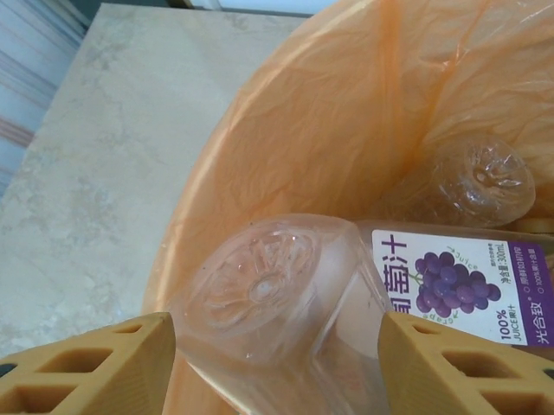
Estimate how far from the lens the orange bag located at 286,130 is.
Approximately 14.6 cm

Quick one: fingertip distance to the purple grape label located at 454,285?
Approximately 11.7 cm

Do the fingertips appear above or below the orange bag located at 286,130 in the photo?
Below

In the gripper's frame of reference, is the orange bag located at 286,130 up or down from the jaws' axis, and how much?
3.6 cm up

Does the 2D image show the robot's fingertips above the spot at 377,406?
Yes

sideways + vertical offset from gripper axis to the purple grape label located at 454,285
8.8 cm right and 3.9 cm down

